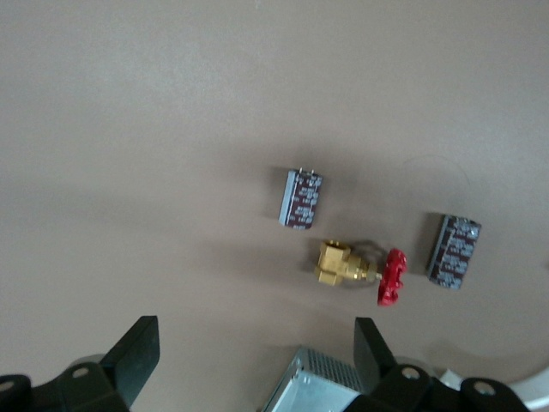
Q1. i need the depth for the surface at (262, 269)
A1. Around 31.9 centimetres

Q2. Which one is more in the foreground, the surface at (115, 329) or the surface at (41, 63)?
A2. The surface at (41, 63)

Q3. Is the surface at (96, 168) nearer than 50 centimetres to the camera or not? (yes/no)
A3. Yes

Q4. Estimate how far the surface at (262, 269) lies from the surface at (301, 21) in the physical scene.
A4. Around 21.8 centimetres

